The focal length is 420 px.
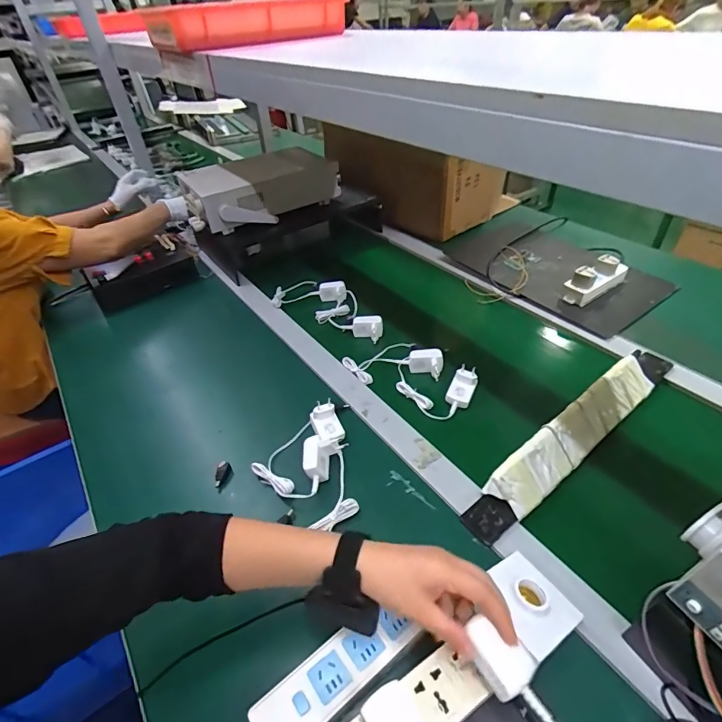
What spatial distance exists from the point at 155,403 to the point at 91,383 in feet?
0.468

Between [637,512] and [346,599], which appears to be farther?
[637,512]

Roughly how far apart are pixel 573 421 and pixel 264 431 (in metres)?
0.755

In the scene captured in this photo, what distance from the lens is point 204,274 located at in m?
1.057

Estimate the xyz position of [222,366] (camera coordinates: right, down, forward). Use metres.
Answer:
(-0.342, 0.012, 1.035)

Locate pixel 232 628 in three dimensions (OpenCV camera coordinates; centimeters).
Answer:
(-13.1, 27.1, 42.6)

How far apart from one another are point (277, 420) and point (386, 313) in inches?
15.76

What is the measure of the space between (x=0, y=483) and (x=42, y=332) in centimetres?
31.5

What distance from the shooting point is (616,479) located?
60.3 cm

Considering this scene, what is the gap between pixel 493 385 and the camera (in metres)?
1.055

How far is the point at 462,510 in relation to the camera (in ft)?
1.813

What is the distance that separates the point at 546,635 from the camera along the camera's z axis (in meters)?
0.410

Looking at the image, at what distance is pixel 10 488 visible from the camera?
2.681 ft

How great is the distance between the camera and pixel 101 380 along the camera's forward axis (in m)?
0.973

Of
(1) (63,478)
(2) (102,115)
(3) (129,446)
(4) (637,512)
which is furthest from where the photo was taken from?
(2) (102,115)

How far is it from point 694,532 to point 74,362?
1117mm

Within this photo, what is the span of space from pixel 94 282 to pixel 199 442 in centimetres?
45.7

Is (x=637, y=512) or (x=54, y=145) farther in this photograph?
(x=54, y=145)

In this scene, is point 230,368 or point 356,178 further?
point 356,178

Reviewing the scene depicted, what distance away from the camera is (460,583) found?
0.363 metres

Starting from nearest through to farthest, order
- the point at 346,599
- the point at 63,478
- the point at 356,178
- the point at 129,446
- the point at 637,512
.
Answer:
the point at 346,599 → the point at 637,512 → the point at 63,478 → the point at 129,446 → the point at 356,178

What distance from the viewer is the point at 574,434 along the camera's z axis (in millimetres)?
608

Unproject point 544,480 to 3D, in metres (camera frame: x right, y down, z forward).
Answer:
(0.247, 0.162, 0.566)
